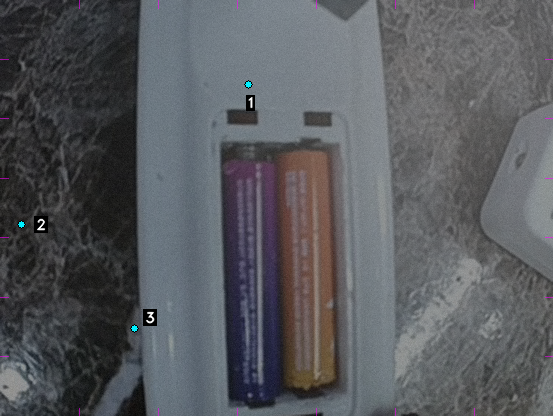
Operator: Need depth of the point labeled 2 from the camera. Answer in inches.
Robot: The point labeled 2 sits about 3.9 inches away.
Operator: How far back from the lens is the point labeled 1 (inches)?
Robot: 3.4 inches from the camera.
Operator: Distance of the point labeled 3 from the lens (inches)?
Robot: About 4.0 inches from the camera.
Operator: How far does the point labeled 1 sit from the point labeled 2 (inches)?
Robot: Roughly 2.2 inches in a straight line.
